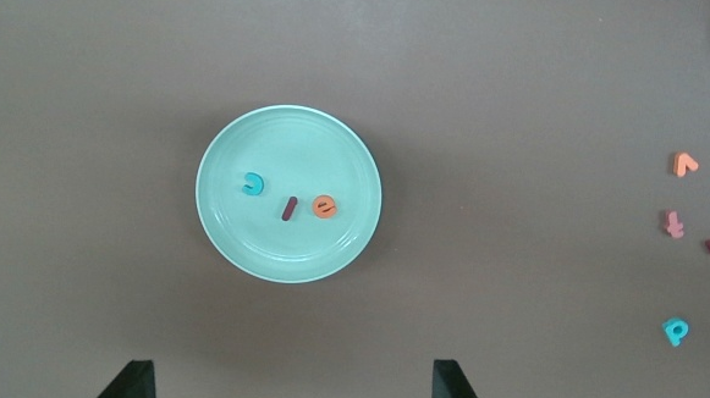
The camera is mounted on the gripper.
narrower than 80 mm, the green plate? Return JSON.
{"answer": false}
